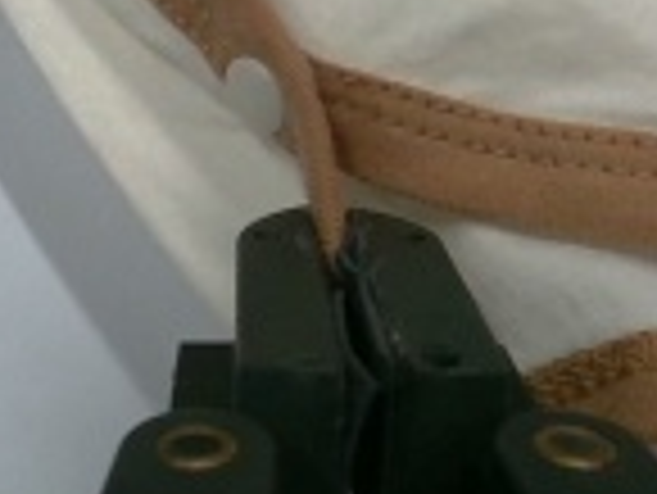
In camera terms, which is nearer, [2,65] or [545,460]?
[545,460]

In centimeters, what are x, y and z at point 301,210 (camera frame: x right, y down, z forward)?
(-0.3, -0.4, 10.3)

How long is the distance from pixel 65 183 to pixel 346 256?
0.061 metres

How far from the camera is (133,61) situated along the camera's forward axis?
0.119m

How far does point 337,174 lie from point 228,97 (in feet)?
0.047

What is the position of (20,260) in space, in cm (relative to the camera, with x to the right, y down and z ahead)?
(-4.4, 0.2, 13.6)

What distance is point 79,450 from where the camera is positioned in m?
0.127

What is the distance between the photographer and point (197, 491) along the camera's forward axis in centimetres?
6.4

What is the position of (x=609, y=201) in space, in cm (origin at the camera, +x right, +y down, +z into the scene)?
(2.7, -0.4, 9.6)

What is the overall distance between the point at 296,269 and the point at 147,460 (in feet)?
0.090

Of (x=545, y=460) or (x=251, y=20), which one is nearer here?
(x=545, y=460)

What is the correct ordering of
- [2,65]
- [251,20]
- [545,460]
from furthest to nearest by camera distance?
1. [2,65]
2. [251,20]
3. [545,460]

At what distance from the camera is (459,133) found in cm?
9.8

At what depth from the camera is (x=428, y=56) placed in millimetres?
99

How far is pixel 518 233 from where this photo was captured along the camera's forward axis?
0.101 meters

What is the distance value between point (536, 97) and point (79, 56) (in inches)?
2.27

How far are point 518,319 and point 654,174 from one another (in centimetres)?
1.9

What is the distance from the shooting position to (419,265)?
9.2cm

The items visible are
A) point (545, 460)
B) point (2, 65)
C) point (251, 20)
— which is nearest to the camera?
point (545, 460)

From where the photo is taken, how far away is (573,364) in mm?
101

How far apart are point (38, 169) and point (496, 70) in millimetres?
73

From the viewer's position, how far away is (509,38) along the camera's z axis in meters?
0.097
